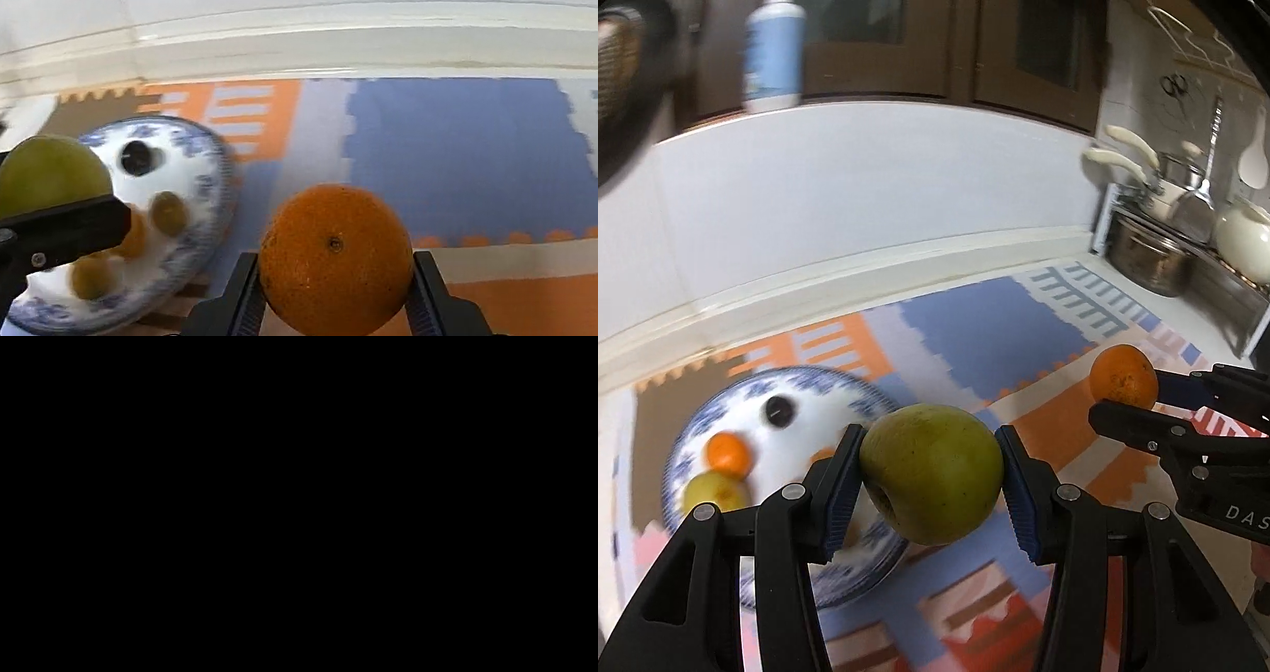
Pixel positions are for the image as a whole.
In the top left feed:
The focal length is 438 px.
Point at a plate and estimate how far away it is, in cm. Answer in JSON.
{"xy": [215, 155], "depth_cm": 31.6}
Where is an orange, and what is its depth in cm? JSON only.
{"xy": [334, 261], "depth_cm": 9.5}
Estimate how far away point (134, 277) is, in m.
0.243
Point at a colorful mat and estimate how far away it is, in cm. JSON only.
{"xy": [469, 141], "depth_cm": 31.8}
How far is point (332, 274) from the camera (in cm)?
9.4
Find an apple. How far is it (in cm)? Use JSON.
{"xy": [53, 180], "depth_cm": 13.7}
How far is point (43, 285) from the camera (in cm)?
24.1
